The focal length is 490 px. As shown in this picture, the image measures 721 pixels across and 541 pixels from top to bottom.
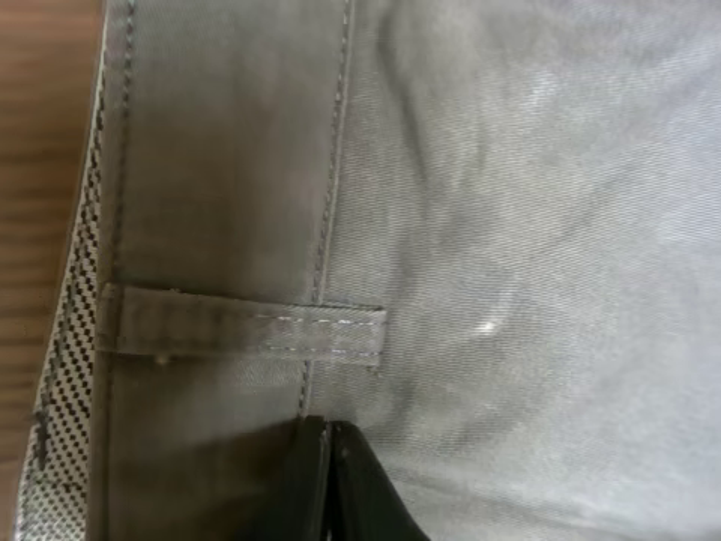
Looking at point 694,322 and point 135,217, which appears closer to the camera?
point 135,217

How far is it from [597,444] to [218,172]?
0.102 metres

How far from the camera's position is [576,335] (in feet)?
0.360

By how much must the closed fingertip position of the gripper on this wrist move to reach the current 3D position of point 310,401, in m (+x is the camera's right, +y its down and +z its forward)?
(-0.004, -0.007, 0.004)

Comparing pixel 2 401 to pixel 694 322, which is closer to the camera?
pixel 2 401

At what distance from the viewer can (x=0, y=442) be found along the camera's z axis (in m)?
0.091

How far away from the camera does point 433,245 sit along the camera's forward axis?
10.1 cm

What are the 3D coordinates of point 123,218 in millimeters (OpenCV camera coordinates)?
(-44, -10, 87)

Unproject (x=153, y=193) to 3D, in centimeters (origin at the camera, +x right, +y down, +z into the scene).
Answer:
(-3.8, -1.4, 8.8)

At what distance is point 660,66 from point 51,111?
4.69 inches

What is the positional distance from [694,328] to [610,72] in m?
0.060

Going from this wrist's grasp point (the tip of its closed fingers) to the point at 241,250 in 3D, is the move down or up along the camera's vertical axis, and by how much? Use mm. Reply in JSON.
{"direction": "up", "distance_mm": 38}

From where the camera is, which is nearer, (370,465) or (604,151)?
(370,465)

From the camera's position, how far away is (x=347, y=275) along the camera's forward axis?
98 mm

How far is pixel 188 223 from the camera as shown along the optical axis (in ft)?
0.296

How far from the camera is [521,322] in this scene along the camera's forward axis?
107 millimetres

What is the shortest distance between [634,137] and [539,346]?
4.9 cm

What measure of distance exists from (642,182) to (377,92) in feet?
0.200

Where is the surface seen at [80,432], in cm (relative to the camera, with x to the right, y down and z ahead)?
(-5.5, 3.1, 9.1)

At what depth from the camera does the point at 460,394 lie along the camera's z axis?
105 millimetres

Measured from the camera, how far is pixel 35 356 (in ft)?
0.293

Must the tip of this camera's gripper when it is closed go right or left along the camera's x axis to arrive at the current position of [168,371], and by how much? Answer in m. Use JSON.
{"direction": "left", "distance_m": 0.030}

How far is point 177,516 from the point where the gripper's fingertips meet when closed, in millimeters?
35

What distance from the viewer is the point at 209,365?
9.4 centimetres

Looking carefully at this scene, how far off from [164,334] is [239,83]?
4.9 centimetres
